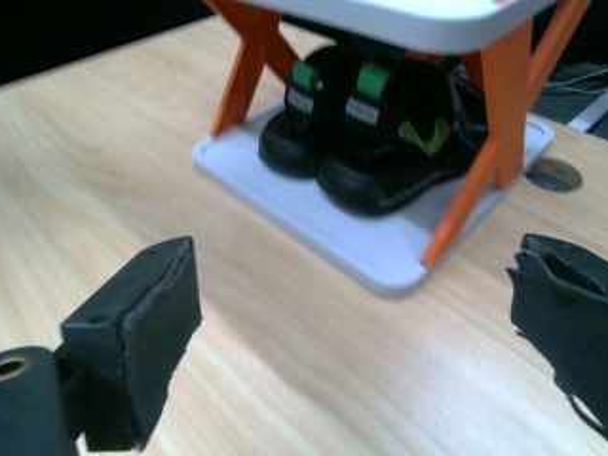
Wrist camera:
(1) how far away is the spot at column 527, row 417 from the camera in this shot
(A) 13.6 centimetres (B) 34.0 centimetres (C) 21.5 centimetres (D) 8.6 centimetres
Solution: C
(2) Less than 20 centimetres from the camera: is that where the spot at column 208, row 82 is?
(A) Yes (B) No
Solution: B
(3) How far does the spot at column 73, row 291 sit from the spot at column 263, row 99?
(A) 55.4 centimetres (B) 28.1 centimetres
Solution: B
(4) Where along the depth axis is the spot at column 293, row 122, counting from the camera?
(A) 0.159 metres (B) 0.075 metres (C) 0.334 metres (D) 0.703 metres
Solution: C
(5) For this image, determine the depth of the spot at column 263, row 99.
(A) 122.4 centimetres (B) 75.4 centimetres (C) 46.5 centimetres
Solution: C
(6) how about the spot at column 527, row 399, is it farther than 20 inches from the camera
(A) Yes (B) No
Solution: B
